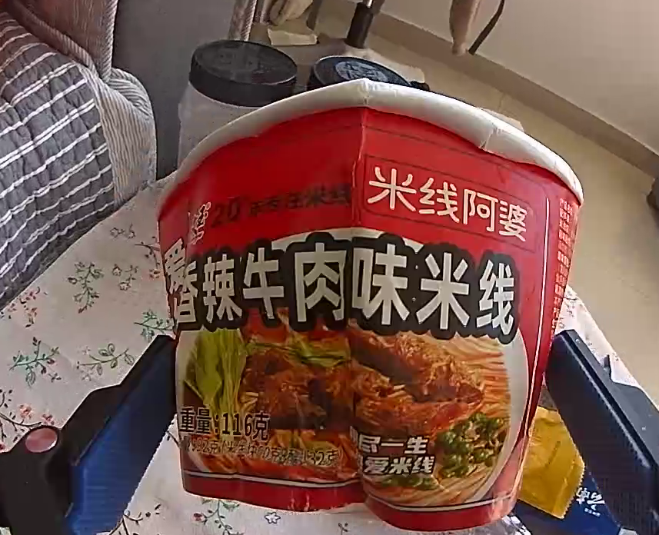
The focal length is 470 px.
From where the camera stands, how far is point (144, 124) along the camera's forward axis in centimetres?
40.1

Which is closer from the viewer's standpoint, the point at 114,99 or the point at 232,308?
the point at 232,308

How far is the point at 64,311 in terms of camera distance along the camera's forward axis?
33.9 cm

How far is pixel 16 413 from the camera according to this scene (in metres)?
0.273

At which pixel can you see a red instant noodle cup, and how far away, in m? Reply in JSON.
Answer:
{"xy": [367, 310], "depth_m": 0.082}

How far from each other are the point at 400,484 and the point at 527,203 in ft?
0.203

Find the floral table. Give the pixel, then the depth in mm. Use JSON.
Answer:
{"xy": [83, 318], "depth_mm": 341}

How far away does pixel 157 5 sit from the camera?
1.185 ft

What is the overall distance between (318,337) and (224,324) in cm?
2.0

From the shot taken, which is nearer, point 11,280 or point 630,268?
point 11,280

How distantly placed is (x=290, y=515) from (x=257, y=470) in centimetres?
23.8

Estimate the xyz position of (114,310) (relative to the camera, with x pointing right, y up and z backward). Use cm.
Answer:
(-17.4, -3.8, -35.5)

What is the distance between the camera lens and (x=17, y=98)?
11.88 inches

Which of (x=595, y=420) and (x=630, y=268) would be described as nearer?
(x=595, y=420)

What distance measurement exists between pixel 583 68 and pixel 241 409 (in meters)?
1.813

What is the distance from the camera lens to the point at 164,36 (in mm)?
396

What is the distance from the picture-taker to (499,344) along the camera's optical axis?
8.7 centimetres

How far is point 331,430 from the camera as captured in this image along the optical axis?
0.280ft

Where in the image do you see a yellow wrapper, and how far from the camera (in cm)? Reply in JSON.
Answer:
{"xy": [552, 463], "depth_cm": 28.8}

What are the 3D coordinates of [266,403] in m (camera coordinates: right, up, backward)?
(-0.012, -0.026, -0.088)
